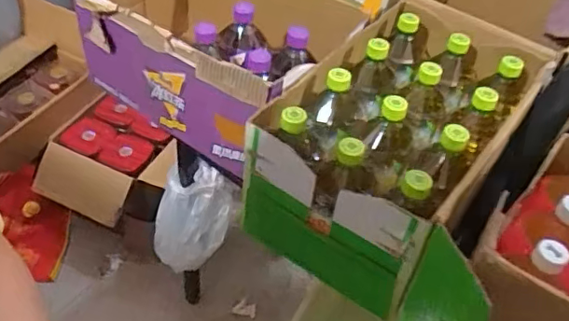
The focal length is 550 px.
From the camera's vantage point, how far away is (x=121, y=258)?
5.164 ft

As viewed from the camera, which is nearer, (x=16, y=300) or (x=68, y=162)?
(x=16, y=300)

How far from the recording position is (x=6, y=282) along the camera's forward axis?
370 millimetres

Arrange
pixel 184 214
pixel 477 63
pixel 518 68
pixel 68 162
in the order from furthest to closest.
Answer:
1. pixel 68 162
2. pixel 184 214
3. pixel 477 63
4. pixel 518 68

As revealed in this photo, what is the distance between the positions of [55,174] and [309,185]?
3.400 ft

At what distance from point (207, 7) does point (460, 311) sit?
72.0 cm

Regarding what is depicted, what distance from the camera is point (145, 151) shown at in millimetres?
1473

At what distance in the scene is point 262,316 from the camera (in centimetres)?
144.6

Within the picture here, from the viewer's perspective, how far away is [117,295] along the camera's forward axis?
1508 mm

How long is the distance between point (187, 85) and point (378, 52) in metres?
0.277

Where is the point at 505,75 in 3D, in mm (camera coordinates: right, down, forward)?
(306, -118, 758)

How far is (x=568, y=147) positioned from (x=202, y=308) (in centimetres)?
106.3

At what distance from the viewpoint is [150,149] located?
4.842 ft

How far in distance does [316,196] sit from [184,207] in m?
0.576

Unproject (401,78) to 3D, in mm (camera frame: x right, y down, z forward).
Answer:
(180, -125, 840)

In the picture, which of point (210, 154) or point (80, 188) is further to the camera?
point (80, 188)

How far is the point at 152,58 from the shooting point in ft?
2.633

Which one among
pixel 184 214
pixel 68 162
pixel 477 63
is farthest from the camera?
pixel 68 162

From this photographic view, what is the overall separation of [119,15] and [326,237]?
0.441 m

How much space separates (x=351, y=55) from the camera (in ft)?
2.661

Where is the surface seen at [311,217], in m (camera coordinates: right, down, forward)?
(0.032, 0.070, 0.666)

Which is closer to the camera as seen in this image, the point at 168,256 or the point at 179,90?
the point at 179,90

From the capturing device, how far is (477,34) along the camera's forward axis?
0.833 metres
